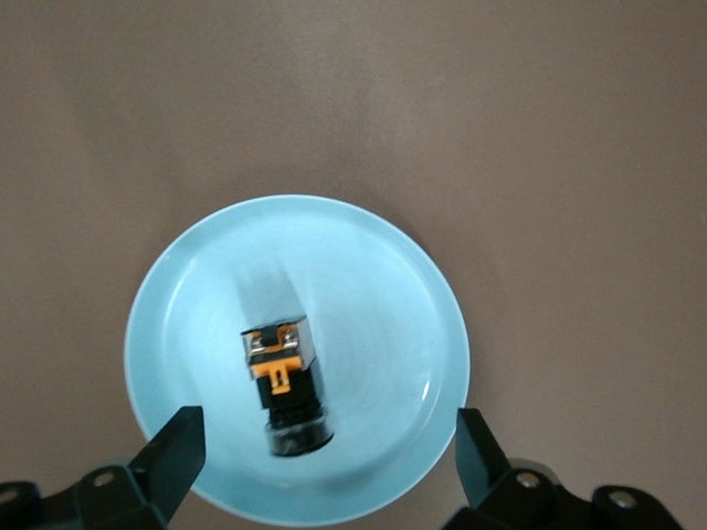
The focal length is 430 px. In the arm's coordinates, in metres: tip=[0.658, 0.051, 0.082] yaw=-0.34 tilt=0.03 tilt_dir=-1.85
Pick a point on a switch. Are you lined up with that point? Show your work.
Switch: pixel (282, 375)
Spot straight below the gripper: (338, 361)
Offset right in the picture ≈ -0.026 m
Offset up in the picture ≈ 0.005 m (measured in the arm's xy plane; from this camera angle, the point appears below the landing spot)
Picture right, in the arm's axes = (cos(yaw), sin(yaw)) = (cos(-0.34), sin(-0.34)) = (0.943, -0.333)
Picture up, in the arm's axes = (-sin(yaw), cos(yaw)) = (0.333, 0.943)
Move = offset right × picture right + offset up × picture up = -0.026 × (0.943, -0.333) + 0.005 × (0.333, 0.943) = (-0.023, 0.013) m
New position = tip + move = (0.658, 0.051) + (-0.023, 0.013) = (0.635, 0.064) m
Distance to move = √((-0.023)² + 0.013²) = 0.026 m
Lined up (within 0.02 m)? 0.026 ≥ 0.02, so no
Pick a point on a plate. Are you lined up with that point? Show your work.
Plate: pixel (388, 298)
Spot straight below the gripper: (338, 361)
Offset right in the picture ≈ 0.030 m
Offset up in the picture ≈ 0.036 m
Picture right, in the arm's axes = (cos(yaw), sin(yaw)) = (cos(-0.34), sin(-0.34)) = (0.943, -0.333)
Picture up, in the arm's axes = (-sin(yaw), cos(yaw)) = (0.333, 0.943)
Move = offset right × picture right + offset up × picture up = 0.030 × (0.943, -0.333) + 0.036 × (0.333, 0.943) = (0.040, 0.024) m
New position = tip + move = (0.658, 0.051) + (0.040, 0.024) = (0.698, 0.075) m
Distance to move = √(0.040² + 0.024²) = 0.047 m
Lined up (within 0.02 m)? 0.047 ≥ 0.02, so no
